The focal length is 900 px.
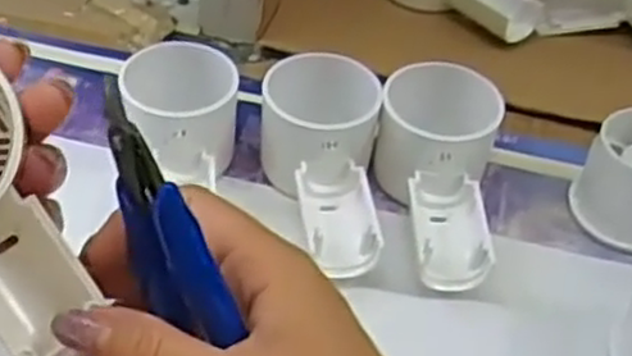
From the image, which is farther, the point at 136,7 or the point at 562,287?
the point at 136,7

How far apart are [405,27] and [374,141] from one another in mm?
144

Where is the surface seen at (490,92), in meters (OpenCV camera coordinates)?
(0.087, -0.043, 0.456)

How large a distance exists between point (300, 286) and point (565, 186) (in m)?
0.248

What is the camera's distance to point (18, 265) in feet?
0.951

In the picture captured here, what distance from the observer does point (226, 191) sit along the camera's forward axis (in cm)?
47.3

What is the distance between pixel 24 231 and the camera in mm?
289

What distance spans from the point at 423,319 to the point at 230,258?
16.3 centimetres

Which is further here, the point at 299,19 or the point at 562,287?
the point at 299,19

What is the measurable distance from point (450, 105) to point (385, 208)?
62 millimetres

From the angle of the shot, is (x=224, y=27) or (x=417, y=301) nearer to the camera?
(x=417, y=301)

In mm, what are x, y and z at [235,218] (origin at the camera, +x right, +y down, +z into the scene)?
(-26, 13, 290)

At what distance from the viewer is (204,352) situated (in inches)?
10.40

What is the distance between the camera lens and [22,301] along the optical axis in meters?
0.288

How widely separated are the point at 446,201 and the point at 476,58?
5.71 inches

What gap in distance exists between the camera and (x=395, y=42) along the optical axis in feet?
1.885

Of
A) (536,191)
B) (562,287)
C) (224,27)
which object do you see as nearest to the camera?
(562,287)

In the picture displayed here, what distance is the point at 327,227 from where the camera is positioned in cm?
44.5

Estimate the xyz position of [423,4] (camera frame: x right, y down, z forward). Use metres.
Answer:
(0.071, -0.115, 0.600)

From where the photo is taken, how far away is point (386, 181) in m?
0.466

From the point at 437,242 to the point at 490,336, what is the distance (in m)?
0.056

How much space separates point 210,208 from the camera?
292mm

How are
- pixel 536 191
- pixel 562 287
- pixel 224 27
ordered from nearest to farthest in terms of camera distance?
pixel 562 287 → pixel 536 191 → pixel 224 27
